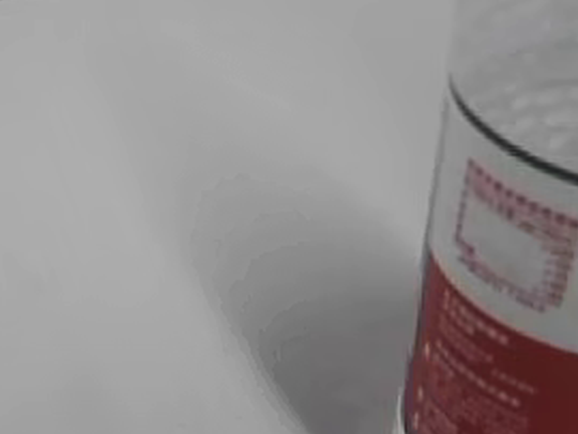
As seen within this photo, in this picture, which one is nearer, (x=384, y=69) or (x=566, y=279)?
(x=566, y=279)

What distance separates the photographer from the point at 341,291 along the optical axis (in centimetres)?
31.2

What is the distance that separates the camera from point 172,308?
1.001 ft

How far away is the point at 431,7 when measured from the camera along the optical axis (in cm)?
44.4

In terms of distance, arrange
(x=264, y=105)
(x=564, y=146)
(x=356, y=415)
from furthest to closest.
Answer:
(x=264, y=105) → (x=356, y=415) → (x=564, y=146)

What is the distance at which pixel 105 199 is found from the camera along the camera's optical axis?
0.343m

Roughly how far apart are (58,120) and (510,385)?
23.2 centimetres

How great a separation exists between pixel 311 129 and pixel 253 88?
0.034 m

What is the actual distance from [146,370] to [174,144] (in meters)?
0.106

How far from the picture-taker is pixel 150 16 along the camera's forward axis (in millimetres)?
436

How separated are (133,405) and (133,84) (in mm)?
158

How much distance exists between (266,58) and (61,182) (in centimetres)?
10.5

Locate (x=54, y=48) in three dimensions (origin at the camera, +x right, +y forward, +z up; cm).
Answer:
(-9.4, 41.7, 6.8)

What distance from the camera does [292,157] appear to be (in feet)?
1.191

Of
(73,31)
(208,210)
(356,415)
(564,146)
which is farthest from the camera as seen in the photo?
(73,31)

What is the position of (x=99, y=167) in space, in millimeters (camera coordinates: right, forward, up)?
(-65, 356, 17)

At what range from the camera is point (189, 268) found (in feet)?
1.046

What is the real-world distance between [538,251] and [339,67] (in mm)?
245

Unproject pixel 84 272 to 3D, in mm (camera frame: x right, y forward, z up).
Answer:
(-62, 316, -17)

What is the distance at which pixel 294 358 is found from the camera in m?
0.292

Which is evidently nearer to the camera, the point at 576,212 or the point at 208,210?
the point at 576,212

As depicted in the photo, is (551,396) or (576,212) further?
(551,396)

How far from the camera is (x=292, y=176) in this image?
35.5cm
